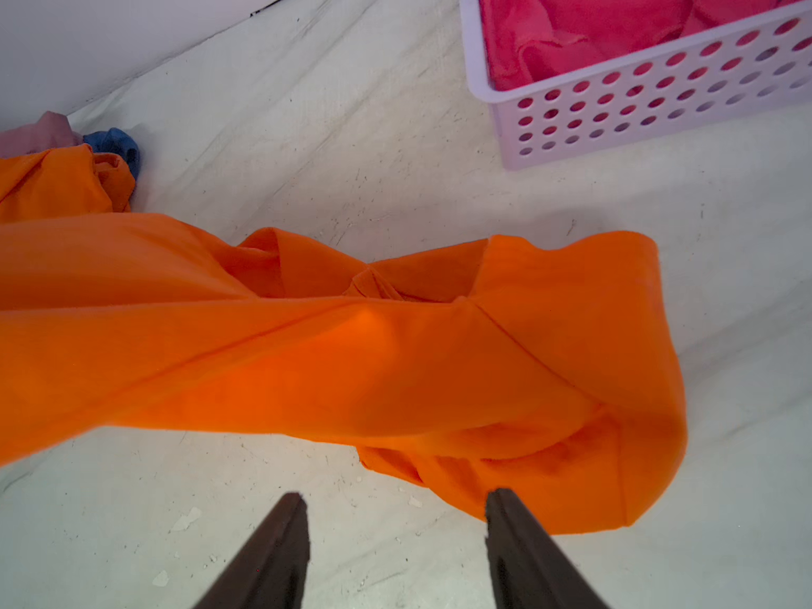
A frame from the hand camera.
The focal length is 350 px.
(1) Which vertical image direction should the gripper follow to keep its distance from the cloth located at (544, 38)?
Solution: down
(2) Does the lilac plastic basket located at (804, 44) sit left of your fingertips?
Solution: no
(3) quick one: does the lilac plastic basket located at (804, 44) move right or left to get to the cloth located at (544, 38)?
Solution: left
